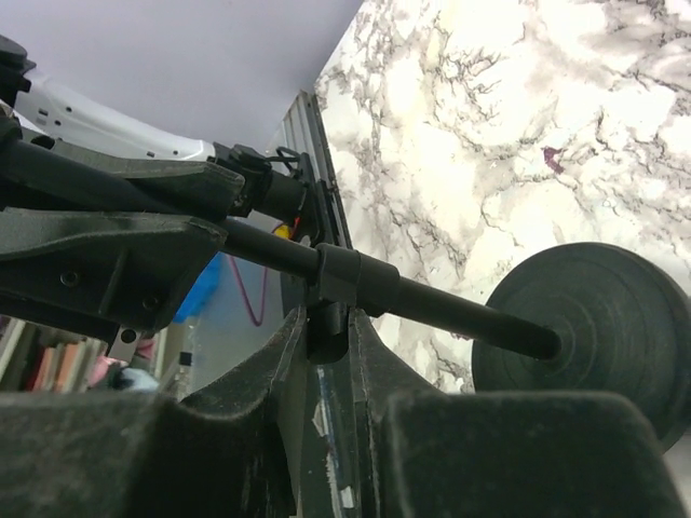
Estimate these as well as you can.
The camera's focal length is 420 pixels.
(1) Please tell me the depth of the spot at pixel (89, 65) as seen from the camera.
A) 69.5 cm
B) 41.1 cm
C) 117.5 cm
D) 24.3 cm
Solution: A)
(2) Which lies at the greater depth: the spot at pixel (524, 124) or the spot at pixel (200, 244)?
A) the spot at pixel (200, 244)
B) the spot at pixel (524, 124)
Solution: B)
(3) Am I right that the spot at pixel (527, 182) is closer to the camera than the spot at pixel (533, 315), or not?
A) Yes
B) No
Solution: B)
